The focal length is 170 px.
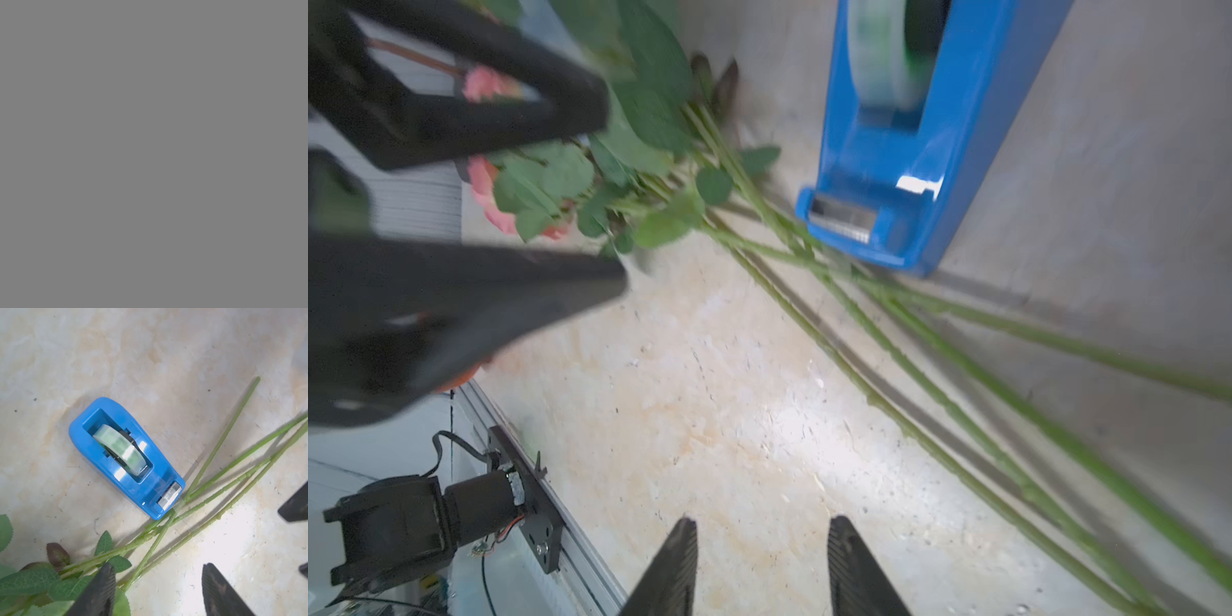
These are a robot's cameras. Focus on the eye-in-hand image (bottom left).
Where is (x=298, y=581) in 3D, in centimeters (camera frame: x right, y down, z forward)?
(16.7, 12.9, 19.8)

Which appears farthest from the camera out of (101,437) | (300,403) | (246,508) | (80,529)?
(300,403)

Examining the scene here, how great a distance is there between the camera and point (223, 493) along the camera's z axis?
20.1 cm

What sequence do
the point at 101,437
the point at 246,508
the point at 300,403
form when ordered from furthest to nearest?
1. the point at 300,403
2. the point at 246,508
3. the point at 101,437

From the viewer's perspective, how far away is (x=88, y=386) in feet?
0.642

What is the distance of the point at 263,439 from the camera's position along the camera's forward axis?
219 mm

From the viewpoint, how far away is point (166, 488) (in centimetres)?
15.9

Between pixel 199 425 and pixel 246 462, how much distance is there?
0.234 feet

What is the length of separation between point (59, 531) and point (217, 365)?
0.848 ft

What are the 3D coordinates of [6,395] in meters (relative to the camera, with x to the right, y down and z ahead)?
(-0.156, -0.066, 0.181)

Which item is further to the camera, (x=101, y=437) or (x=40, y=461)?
(x=40, y=461)

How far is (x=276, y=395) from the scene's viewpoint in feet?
0.763

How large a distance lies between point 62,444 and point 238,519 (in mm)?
211

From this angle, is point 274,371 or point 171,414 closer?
point 171,414

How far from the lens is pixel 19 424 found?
0.585 feet

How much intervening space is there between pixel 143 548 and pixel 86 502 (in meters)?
0.074

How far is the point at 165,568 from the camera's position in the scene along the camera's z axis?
0.178m

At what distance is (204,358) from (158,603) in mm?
271

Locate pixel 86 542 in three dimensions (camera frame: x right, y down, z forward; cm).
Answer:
(-6.8, 7.6, 17.0)

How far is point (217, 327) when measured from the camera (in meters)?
0.235

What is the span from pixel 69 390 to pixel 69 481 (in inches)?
3.71

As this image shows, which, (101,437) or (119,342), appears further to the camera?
(119,342)

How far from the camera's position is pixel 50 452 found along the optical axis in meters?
0.179
